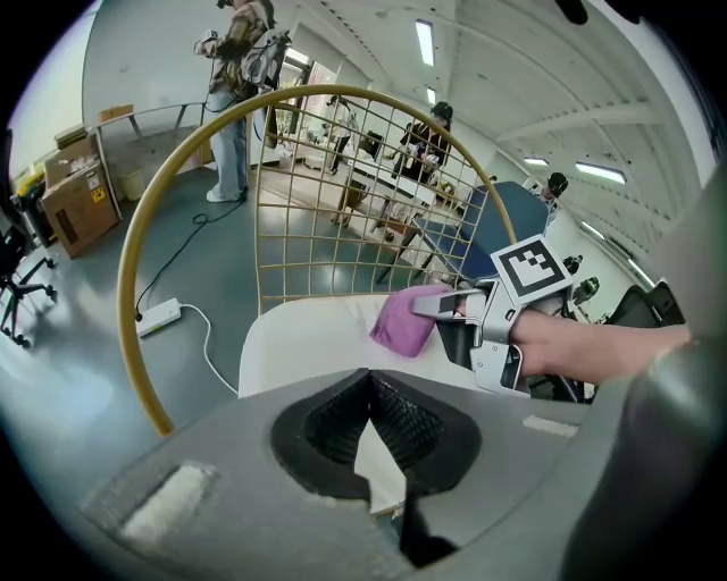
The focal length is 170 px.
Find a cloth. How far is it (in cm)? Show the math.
Pixel: (401, 321)
Opposite edges: (391, 351), (424, 285)
Apparent size = √((424 − 391)² + (351 − 285)²) = 74 px
Actual size ≈ 11.0 cm
Depth = focal length × actual size / apparent size = 170 × 11.0 / 74 = 25.3 cm
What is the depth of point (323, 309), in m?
0.237
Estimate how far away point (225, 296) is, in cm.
60.1
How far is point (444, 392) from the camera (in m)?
0.074
